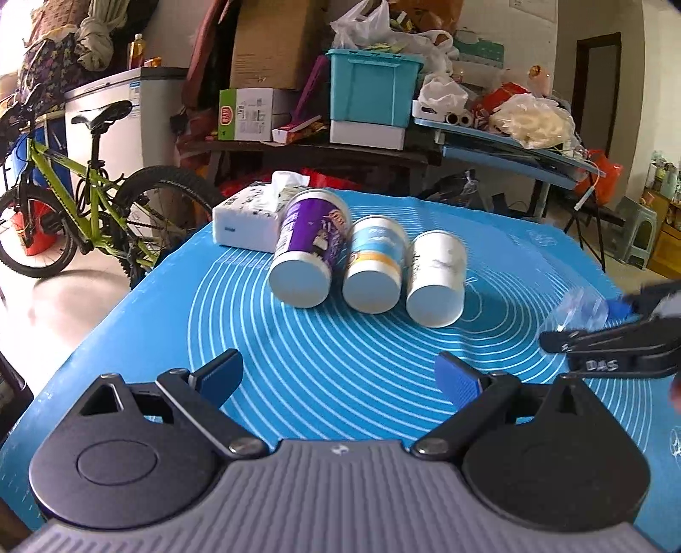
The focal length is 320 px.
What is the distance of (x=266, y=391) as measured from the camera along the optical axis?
202mm

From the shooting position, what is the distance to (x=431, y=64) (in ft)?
2.944

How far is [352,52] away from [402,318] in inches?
37.12

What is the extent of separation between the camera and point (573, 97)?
91.72 inches

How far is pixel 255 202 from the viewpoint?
1.167 ft

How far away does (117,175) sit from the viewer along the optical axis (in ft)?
3.496

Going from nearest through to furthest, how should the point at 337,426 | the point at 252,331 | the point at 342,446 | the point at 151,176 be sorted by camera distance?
the point at 342,446
the point at 337,426
the point at 252,331
the point at 151,176

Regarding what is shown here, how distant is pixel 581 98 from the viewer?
2.294m

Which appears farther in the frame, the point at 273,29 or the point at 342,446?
the point at 273,29

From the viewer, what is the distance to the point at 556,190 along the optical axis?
113.2 cm

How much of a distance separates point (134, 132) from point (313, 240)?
1.187 metres

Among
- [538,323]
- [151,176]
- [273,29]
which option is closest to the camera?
[538,323]

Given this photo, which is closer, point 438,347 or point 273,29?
point 438,347

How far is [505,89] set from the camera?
0.896 metres

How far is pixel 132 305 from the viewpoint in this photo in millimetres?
260

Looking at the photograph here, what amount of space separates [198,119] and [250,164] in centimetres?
31.5

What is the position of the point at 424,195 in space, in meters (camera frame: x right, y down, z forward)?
(0.303, -0.303, 1.108)

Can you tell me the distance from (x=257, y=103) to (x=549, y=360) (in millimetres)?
1123

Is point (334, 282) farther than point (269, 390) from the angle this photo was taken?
Yes

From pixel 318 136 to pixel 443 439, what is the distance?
1.158 meters

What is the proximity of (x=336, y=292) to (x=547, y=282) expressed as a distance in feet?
0.942

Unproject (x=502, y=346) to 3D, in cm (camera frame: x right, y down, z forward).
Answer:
(14.5, 6.1, 25.5)

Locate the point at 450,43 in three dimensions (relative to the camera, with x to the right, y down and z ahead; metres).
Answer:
(0.388, -0.837, 0.853)
